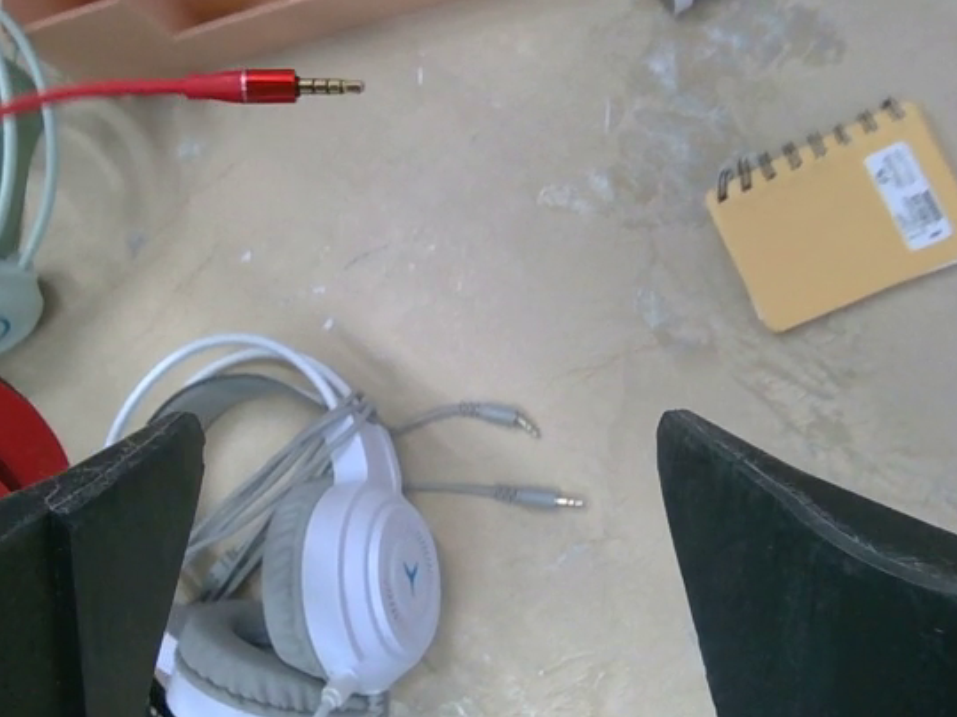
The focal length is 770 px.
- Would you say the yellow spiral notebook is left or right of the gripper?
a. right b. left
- a
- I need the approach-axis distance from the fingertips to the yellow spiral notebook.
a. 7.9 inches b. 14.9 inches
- a
